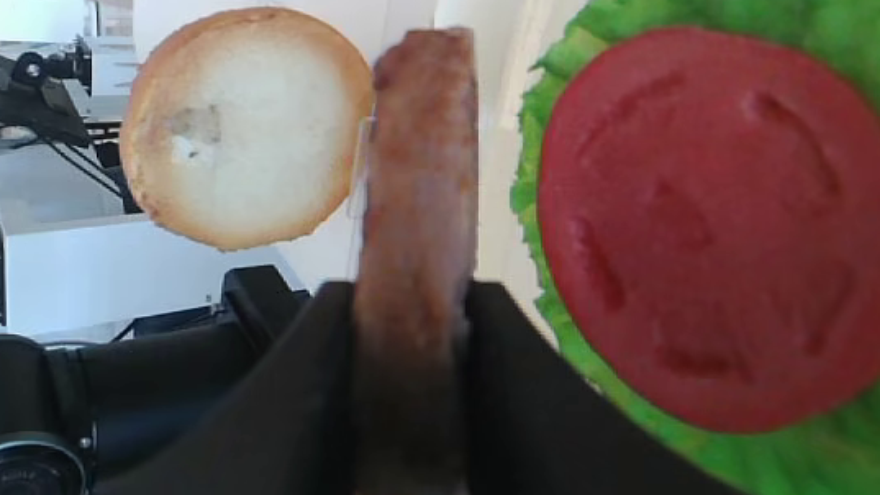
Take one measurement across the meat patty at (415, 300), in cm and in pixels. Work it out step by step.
Real span ≈ 1.4 cm
Opposite edges: (354, 299), (462, 302)
Span in the image = √((462 − 354)² + (302 − 299)²) = 108 px
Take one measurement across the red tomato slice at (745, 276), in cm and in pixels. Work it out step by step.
Real span ≈ 7.9 cm
Opposite edges: (660, 30), (796, 420)
Span in the image = √((796 − 660)² + (420 − 30)²) = 413 px
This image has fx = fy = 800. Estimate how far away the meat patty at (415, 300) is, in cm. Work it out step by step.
Distance from the camera = focal length × real span ÷ span in the image = 800 × 1.4 ÷ 108 = 10.4 cm
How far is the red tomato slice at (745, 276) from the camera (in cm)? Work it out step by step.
Distance from the camera = focal length × real span ÷ span in the image = 800 × 7.9 ÷ 413 = 15.3 cm
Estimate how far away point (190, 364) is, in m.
0.428
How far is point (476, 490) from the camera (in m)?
0.105
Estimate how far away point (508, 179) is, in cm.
25.9
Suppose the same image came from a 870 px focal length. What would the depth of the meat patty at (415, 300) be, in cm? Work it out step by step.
Distance from the camera = focal length × real span ÷ span in the image = 870 × 1.4 ÷ 108 = 11.3 cm
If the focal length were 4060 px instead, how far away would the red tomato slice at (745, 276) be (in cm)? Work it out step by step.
Distance from the camera = focal length × real span ÷ span in the image = 4060 × 7.9 ÷ 413 = 77.7 cm
